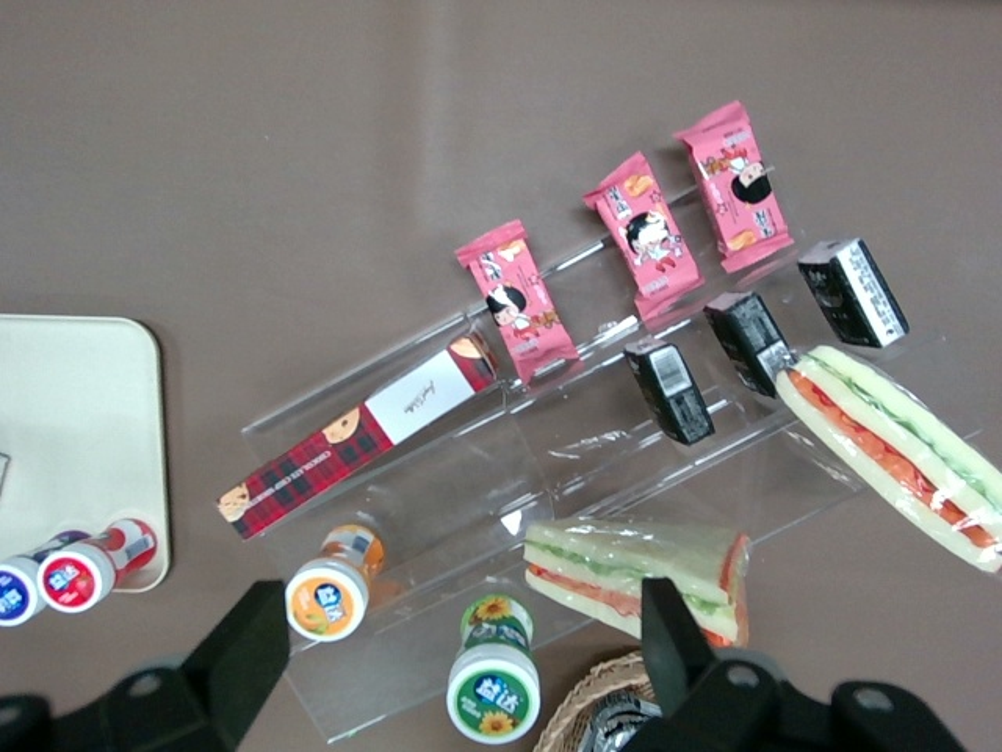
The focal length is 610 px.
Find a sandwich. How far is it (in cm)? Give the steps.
Position in the image: (882, 431)
Endpoints: (874, 489), (935, 418)
Size in the image = √((935 − 874)² + (489 − 418)²) = 94 px
Physical size ≈ 5.3 cm
Depth = focal length × physical size ÷ size in the image = 610 × 5.3 ÷ 94 = 34.4 cm
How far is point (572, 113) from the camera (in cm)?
52.6
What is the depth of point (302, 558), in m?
0.581
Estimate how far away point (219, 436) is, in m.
0.570
